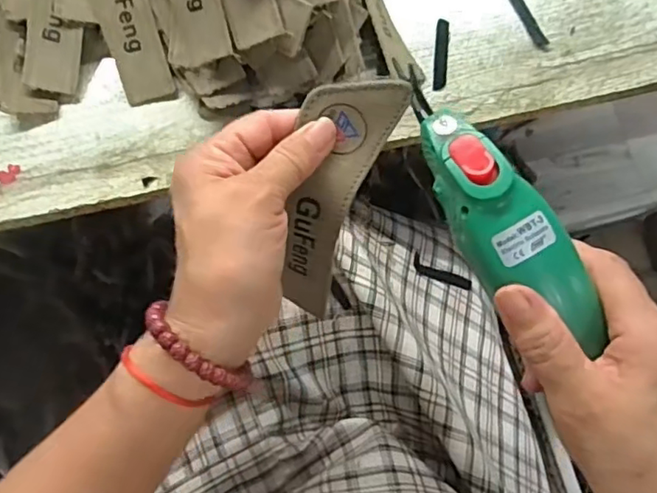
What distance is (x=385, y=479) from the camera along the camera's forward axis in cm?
35.7

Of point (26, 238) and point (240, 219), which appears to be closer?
point (240, 219)

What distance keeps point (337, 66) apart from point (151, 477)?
0.920 feet

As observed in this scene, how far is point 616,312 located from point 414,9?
284mm

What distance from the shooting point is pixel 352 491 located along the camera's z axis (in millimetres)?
353

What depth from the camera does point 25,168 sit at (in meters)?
0.40

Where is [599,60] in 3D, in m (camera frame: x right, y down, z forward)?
(0.200, -0.137, 0.430)

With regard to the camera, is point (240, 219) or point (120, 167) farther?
point (120, 167)

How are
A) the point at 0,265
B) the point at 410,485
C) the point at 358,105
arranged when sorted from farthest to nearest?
the point at 0,265 > the point at 410,485 > the point at 358,105

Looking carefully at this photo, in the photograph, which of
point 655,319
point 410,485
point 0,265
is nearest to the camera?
point 655,319

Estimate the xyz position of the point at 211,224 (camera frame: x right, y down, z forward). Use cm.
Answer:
(-5.0, -0.9, 24.6)

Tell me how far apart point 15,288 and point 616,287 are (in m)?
0.76

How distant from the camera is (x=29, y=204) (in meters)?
0.40

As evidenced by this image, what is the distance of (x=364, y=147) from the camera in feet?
0.93

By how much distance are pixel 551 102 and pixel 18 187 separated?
381mm

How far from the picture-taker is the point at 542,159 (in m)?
0.99

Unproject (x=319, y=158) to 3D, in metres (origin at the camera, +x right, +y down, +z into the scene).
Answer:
(-0.004, -0.042, 0.280)

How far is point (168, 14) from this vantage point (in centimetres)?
39.7

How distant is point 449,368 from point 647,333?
206 mm

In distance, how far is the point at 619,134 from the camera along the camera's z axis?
1.01m

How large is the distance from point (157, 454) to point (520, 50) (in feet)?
1.20

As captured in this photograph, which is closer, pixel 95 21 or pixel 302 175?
pixel 302 175

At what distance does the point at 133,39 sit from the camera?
1.345 ft
